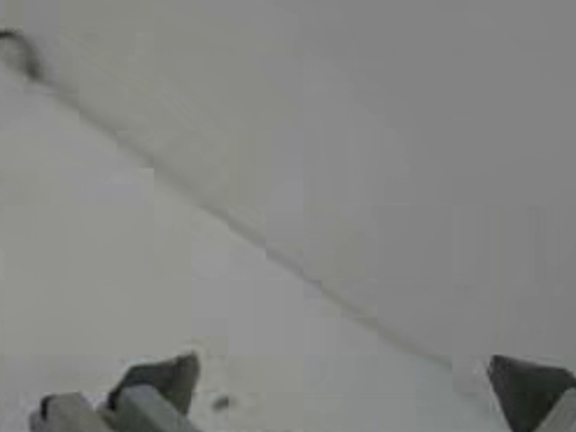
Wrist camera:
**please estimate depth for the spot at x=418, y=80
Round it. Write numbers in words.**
fifty centimetres

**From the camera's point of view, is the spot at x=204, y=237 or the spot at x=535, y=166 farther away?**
the spot at x=204, y=237

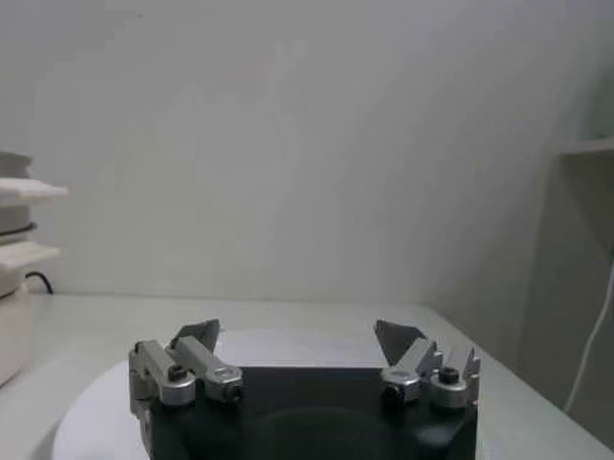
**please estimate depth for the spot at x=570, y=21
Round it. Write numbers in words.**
sixty-seven centimetres

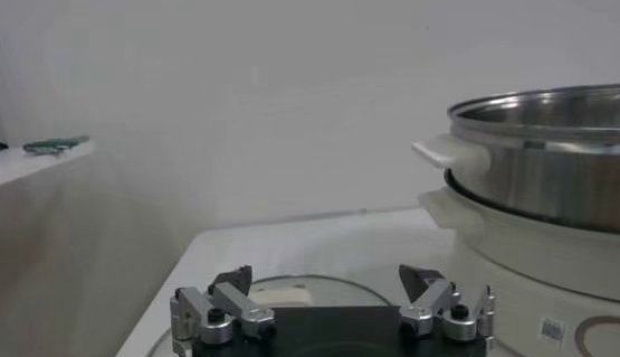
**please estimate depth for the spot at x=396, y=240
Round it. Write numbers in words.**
sixty centimetres

